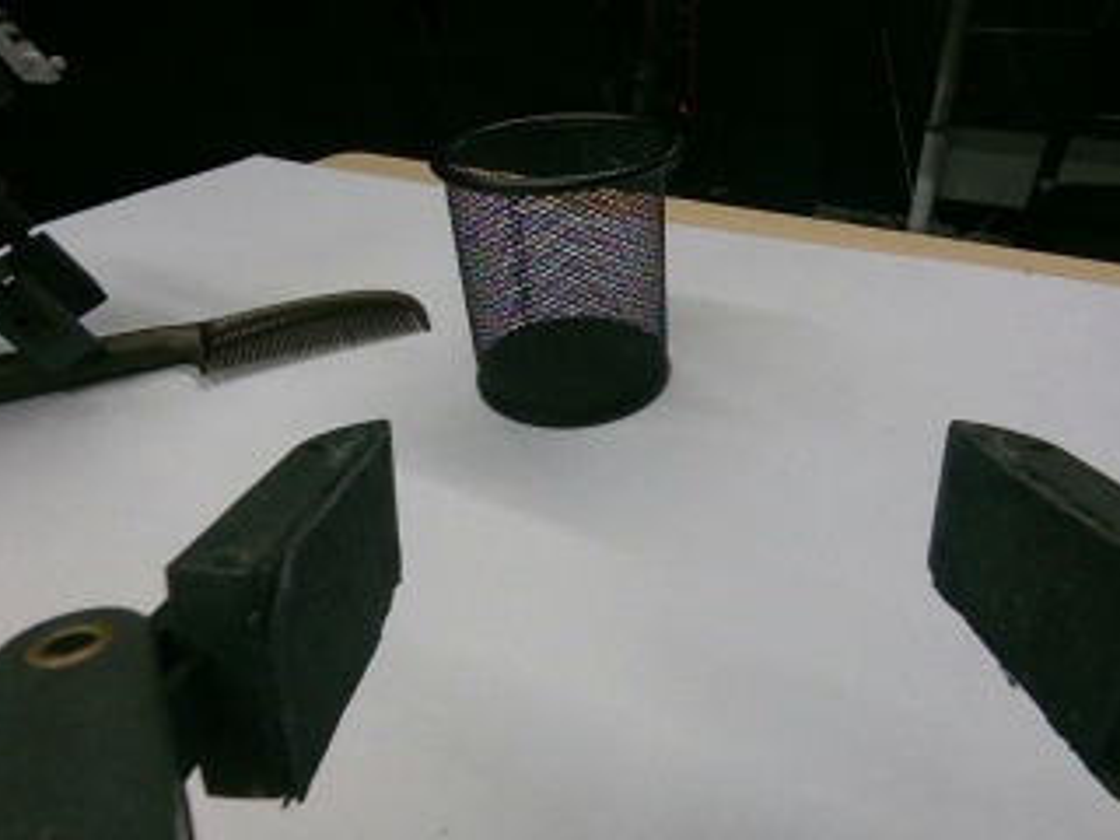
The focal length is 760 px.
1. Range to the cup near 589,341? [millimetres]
The depth is 281 millimetres.
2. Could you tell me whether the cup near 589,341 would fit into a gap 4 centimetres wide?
nope
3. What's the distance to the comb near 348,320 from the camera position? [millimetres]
Roughly 369 millimetres from the viewpoint.
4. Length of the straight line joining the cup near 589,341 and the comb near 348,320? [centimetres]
14.9 centimetres or so.
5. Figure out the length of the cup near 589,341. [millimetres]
I'd put the cup near 589,341 at 126 millimetres.
